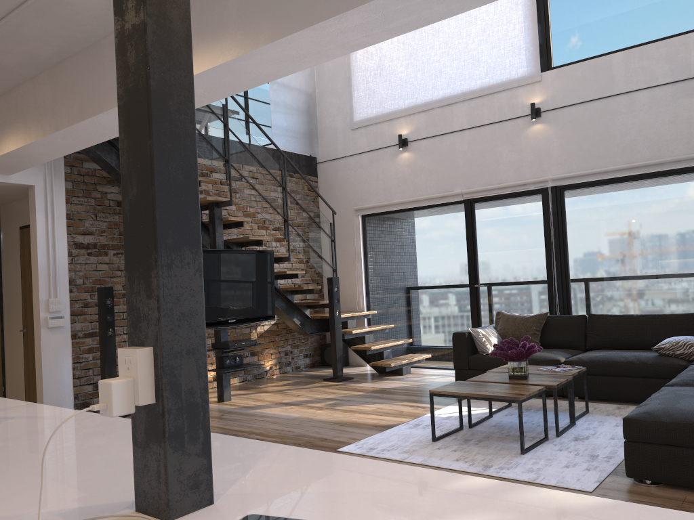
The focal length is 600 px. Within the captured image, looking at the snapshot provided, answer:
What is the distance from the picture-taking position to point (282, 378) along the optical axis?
291 inches

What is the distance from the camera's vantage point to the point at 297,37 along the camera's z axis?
2709 mm

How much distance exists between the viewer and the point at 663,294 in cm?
591

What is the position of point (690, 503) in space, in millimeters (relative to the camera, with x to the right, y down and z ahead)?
(1585, 1082, 2774)

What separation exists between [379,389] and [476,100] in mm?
3529

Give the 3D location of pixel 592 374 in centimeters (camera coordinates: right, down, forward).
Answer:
(208, 90, 509)

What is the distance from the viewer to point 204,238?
634 cm

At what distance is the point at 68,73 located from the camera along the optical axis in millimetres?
3900

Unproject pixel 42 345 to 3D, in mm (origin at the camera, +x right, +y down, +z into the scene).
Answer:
(-2746, 690, 5418)

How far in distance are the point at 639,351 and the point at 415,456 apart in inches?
104

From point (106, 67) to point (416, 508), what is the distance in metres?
3.44

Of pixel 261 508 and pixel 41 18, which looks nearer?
pixel 261 508

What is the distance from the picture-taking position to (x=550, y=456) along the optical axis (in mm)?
3585

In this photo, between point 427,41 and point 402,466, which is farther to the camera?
point 427,41

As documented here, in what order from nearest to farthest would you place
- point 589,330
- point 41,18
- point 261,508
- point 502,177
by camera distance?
point 261,508 → point 41,18 → point 589,330 → point 502,177

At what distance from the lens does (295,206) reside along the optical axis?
674 cm

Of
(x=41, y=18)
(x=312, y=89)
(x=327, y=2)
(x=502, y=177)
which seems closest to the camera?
(x=327, y=2)

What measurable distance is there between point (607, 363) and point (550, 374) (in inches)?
34.4

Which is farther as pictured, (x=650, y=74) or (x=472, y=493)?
(x=650, y=74)

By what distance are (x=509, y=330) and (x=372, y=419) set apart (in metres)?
1.97

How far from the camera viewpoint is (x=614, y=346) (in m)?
5.59

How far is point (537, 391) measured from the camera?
3.86 meters

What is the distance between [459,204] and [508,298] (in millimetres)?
1270
